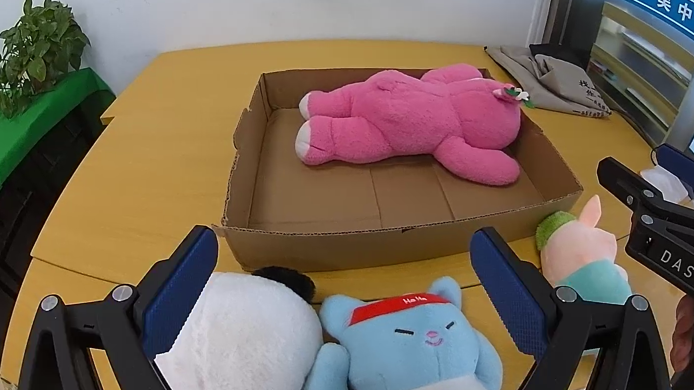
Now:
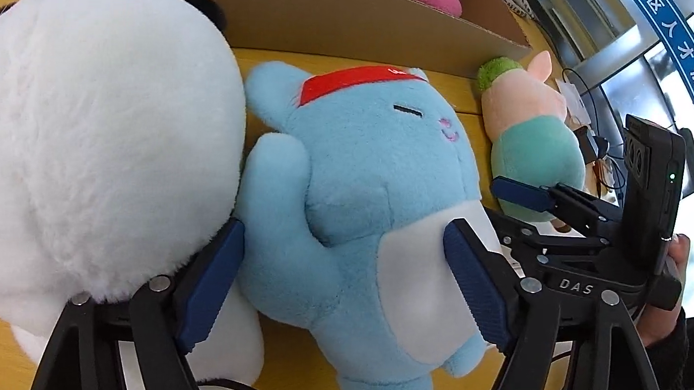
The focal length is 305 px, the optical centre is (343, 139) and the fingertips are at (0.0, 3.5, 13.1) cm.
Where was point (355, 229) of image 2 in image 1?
out of view
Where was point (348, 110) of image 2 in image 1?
[370, 333]
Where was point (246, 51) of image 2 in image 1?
[334, 272]
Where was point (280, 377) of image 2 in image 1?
out of view
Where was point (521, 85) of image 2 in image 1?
[570, 240]
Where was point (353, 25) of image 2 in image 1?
[401, 248]
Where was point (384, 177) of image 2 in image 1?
[382, 372]
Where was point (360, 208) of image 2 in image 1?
[370, 385]
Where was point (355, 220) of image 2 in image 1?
out of view
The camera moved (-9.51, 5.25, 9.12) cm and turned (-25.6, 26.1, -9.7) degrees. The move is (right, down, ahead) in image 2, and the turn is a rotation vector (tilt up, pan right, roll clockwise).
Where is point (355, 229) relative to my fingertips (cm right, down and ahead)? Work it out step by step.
In image 1: out of view, so can't triangulate
Depth ≈ 11.1 cm
Right of the camera = (x - centre x) · depth / focal length = (355 - 343) · 11.1 / 305 = 0.4 cm
Down from the camera = (y - centre y) · depth / focal length = (229 - 139) · 11.1 / 305 = 3.3 cm
Offset = (right, down, depth) - fingertips = (0.4, 3.3, 11.1) - (0.0, 3.5, 13.1) = (0.4, -0.2, -2.0) cm
Between the fingers? yes
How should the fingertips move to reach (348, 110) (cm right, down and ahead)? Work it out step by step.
In image 1: (370, 333)
Lens distortion: large, but it mostly cancels out here
With the camera's turn undone = (370, 333) rotated by (25.6, -26.1, 9.7) degrees = (211, 172)
Parallax in x = 211 - 348 = -137 px
Pixels from centre = 211 - 343 = -132 px
Depth = (focal length · move right - pixels from centre · move ahead) / parallax = (305 · (-9.51) - (-132) · 9.12) / (-137) = (-2900.55 - (-1203.84)) / (-137) = -1696.71 / (-137) = 12.4 cm
Right of the camera = (x - centre x) · depth / focal length = (348 - 343) · 12.4 / 305 = 0.2 cm
Down from the camera = (y - centre y) · depth / focal length = (110 - 139) · 12.4 / 305 = -1.2 cm
Offset = (right, down, depth) - fingertips = (0.2, -1.2, 12.4) - (0.0, 3.5, 13.1) = (0.2, -4.7, -0.7) cm
Between the fingers? no
